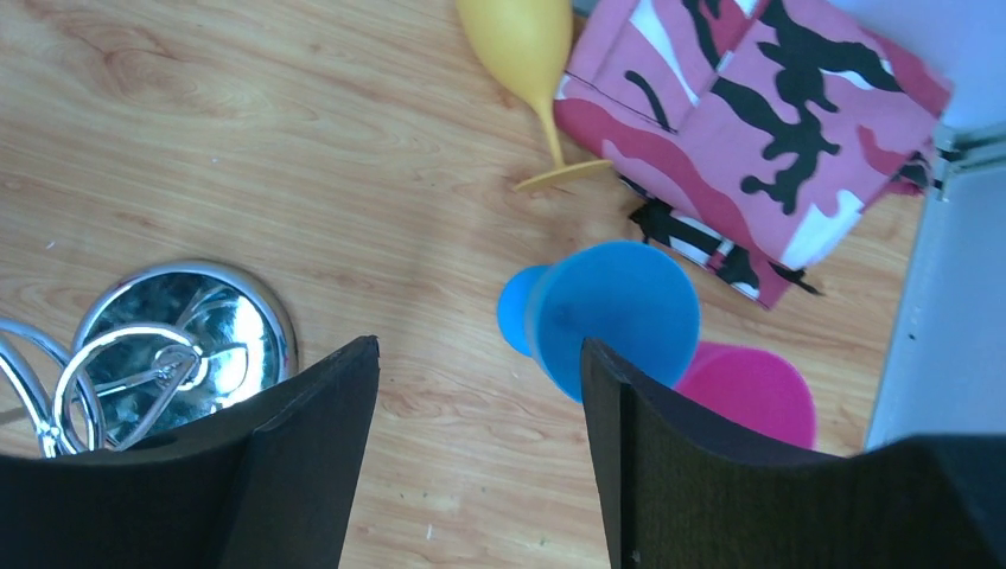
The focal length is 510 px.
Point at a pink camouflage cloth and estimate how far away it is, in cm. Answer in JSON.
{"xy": [756, 109], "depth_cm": 35.4}
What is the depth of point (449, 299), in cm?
40.0
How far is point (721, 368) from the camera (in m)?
0.258
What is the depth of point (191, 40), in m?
0.372
